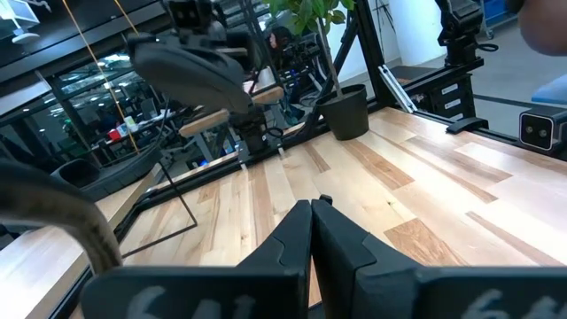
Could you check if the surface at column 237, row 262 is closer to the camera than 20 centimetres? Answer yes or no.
no
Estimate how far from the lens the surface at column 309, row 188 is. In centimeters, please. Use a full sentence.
Seen from the camera, the surface at column 309, row 188 lies at a depth of 53.1 centimetres.
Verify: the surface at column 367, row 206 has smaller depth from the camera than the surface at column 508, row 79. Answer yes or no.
yes
